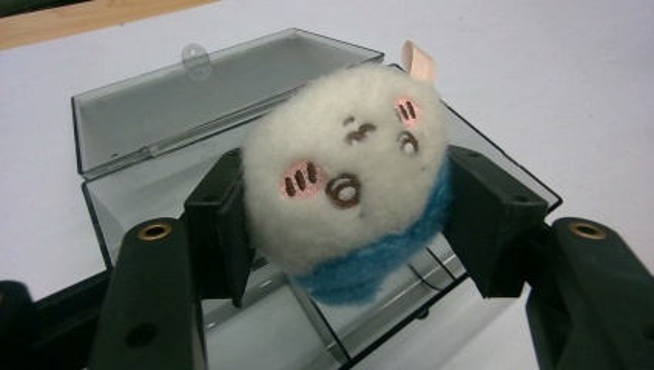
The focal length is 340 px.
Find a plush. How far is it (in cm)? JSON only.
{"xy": [346, 173], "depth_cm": 7.4}
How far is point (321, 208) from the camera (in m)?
0.074
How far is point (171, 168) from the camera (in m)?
0.172
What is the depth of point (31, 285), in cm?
16.3
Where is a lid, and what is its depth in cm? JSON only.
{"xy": [150, 113], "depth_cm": 23.7}
